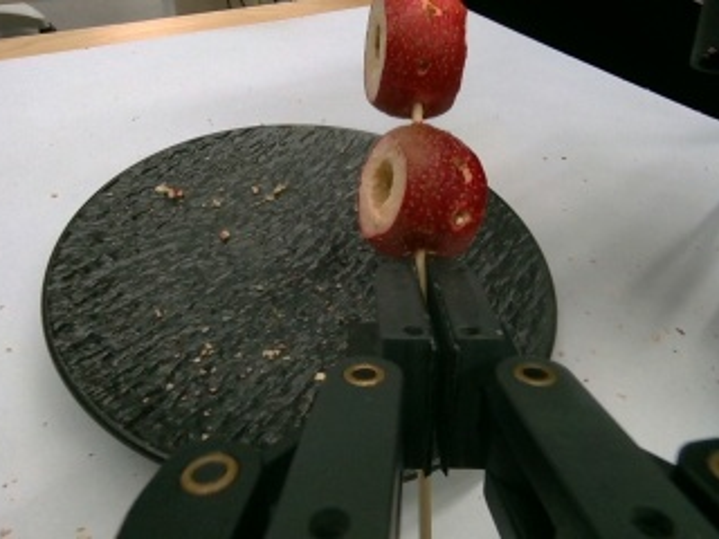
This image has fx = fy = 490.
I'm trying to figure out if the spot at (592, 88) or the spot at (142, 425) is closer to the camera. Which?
The spot at (142, 425).
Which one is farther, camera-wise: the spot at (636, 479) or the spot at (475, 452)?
The spot at (475, 452).
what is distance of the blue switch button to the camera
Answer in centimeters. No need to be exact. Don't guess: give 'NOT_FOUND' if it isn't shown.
NOT_FOUND
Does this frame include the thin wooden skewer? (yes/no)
Yes.
